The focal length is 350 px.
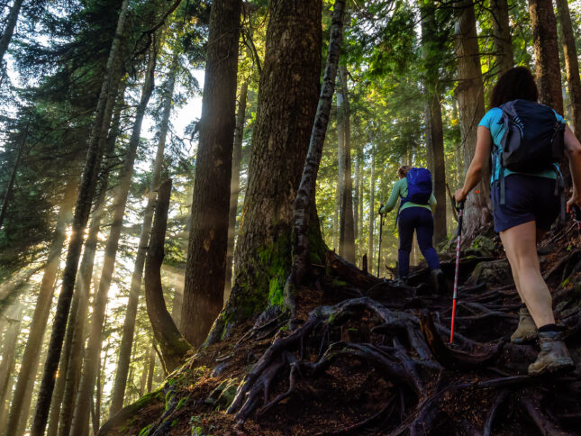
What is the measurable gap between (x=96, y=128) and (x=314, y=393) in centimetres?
688

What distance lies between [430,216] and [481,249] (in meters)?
1.40

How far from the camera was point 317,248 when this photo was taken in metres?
4.63

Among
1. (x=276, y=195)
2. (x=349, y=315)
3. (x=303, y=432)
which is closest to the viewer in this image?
(x=303, y=432)

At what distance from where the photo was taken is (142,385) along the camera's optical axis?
2983cm

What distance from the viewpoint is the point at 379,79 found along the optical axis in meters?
9.72

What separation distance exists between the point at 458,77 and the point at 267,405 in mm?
10357

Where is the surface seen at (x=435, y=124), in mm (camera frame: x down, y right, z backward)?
(-3505, 5585, -13151)

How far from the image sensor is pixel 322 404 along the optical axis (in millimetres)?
2647

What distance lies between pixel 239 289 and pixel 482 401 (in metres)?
3.07

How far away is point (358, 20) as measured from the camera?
29.9 ft

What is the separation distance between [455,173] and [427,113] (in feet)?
72.7

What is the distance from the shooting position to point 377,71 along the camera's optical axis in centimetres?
926

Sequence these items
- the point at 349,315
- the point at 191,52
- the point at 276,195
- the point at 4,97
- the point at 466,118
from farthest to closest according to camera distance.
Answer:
the point at 4,97 → the point at 191,52 → the point at 466,118 → the point at 276,195 → the point at 349,315

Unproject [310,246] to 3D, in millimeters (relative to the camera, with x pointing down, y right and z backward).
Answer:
(382, 288, -4557)

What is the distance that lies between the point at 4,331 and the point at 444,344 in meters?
32.5

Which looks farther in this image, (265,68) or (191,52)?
(191,52)

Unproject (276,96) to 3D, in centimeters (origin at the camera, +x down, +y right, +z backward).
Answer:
(-162, -15, -499)

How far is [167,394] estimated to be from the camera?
3.62m

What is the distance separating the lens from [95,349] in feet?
45.3

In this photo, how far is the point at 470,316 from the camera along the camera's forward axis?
12.1 feet

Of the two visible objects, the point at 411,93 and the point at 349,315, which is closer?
the point at 349,315

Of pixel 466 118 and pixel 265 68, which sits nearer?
pixel 265 68
